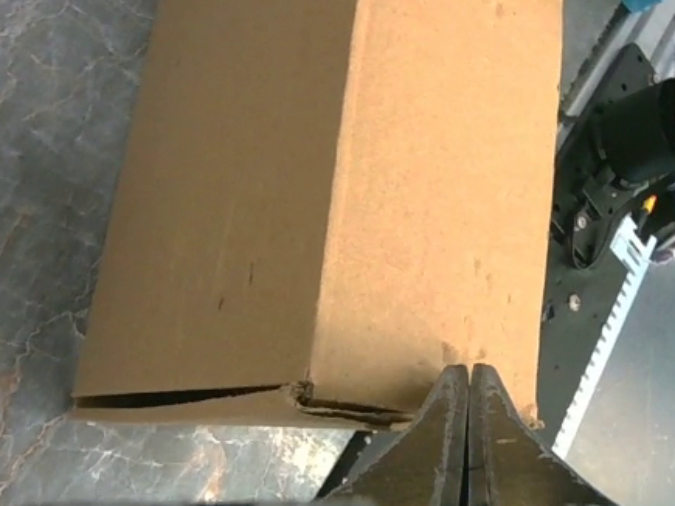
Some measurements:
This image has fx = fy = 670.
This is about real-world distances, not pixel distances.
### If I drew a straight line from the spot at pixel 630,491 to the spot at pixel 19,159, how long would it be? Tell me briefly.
roughly 40.3 cm

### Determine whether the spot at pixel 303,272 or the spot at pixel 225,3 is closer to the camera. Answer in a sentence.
Pretty sure it's the spot at pixel 303,272.

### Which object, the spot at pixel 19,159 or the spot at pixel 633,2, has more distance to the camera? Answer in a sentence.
I think the spot at pixel 633,2.

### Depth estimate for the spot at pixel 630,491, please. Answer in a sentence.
I'd estimate 42.8 cm.

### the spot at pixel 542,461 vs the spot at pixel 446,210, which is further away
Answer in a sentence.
The more distant is the spot at pixel 446,210.

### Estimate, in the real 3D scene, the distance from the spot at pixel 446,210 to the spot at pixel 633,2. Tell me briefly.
Best guess: 46.9 cm.

